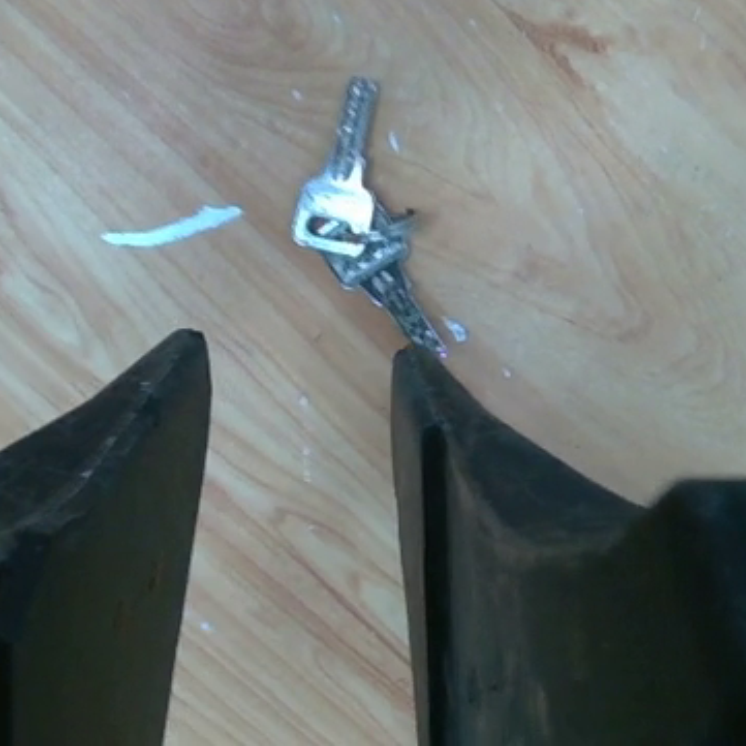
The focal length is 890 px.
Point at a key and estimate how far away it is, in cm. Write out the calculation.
Position in the image: (337, 199)
Edges: (324, 250), (372, 81)
Apparent size = √((372 - 324)² + (250 - 81)²) = 176 px
True size ≈ 4.0 cm
Distance from the camera = focal length · true size / apparent size = 890 · 4.0 / 176 = 20.2 cm
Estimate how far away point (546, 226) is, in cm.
20.6
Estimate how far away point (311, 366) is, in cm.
21.2
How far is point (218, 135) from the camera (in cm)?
20.8
